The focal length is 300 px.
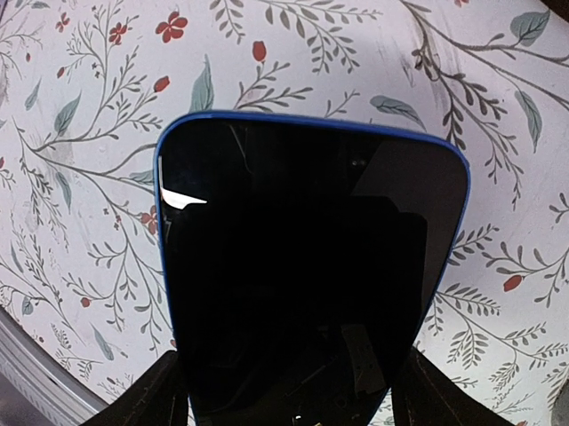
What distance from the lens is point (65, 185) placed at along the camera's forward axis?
0.492 ft

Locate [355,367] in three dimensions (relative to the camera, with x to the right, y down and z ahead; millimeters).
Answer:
(22, 49, 84)

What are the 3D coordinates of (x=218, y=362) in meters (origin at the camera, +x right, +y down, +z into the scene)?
(-0.021, 0.047, 0.084)

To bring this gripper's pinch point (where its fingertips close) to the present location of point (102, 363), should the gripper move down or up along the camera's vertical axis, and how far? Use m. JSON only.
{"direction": "down", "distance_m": 0.060}

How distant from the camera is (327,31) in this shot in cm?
10.9

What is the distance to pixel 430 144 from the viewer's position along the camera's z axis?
0.058 metres

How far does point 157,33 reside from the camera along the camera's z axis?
12.2 cm

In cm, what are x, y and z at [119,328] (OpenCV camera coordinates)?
(-10.6, 7.5, 16.3)

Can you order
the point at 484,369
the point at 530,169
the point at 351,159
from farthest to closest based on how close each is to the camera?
the point at 484,369, the point at 530,169, the point at 351,159

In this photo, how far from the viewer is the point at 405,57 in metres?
0.106

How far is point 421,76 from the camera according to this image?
10.6 centimetres

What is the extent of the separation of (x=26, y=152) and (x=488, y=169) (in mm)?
270

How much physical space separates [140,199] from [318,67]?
0.105m

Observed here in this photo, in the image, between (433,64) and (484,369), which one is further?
(484,369)

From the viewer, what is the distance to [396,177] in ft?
0.200

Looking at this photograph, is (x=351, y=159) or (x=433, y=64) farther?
(x=433, y=64)

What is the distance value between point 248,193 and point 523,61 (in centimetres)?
13.3

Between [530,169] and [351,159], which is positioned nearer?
[351,159]

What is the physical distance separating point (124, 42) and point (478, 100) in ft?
0.563

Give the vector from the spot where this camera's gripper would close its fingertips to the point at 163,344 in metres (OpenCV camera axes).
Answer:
(-0.074, 0.027, 0.065)

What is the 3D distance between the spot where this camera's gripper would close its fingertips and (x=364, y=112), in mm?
99

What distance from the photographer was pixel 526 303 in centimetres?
11.5

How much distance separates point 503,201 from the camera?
4.29 inches

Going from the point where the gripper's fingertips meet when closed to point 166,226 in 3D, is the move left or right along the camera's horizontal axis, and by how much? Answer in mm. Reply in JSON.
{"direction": "left", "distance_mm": 29}

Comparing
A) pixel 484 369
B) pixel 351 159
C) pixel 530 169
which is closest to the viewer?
pixel 351 159

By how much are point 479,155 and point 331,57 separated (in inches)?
2.92

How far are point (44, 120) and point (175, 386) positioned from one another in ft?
0.583
